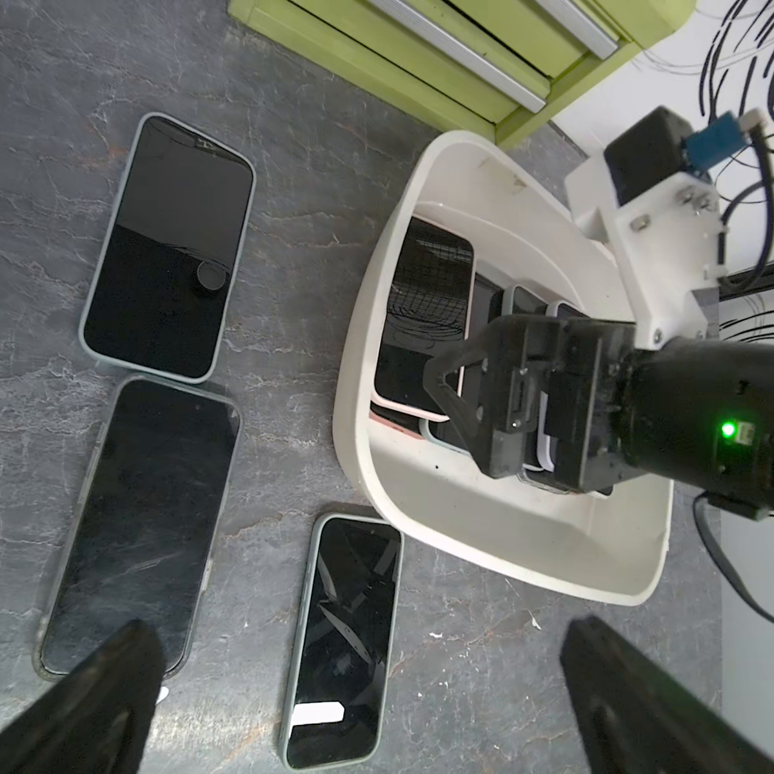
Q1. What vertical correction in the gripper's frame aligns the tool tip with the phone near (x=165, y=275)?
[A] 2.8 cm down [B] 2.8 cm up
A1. B

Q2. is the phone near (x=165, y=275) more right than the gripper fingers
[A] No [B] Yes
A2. A

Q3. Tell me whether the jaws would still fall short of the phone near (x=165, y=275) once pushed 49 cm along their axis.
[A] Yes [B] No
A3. B

